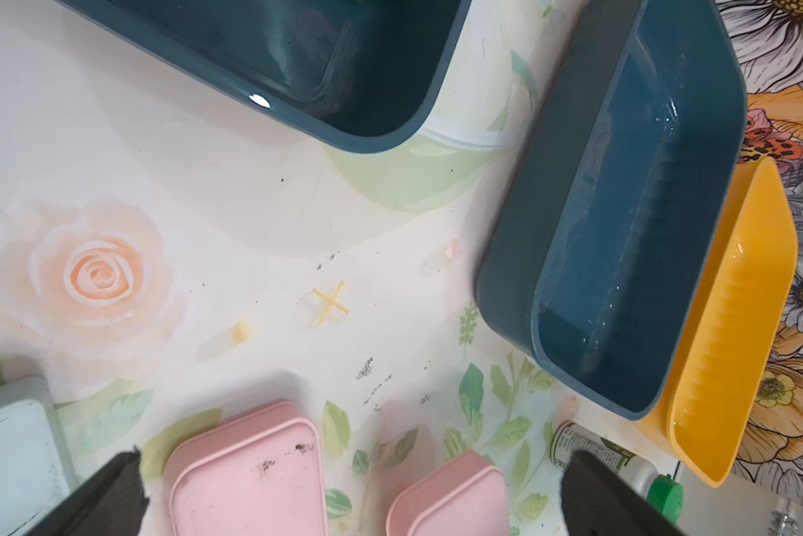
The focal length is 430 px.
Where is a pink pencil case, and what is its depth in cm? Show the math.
Pixel: (244, 477)
Opposite edges: (172, 528), (326, 514)
Size in pixels = √((326 - 172)² + (528 - 514)²) = 155 px
True size ≈ 9.0 cm
Depth = focal length · true size / size in pixels = 430 · 9.0 / 155 = 25.0 cm
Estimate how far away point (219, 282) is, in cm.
25.1
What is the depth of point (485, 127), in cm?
35.1
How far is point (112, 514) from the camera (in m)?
0.08
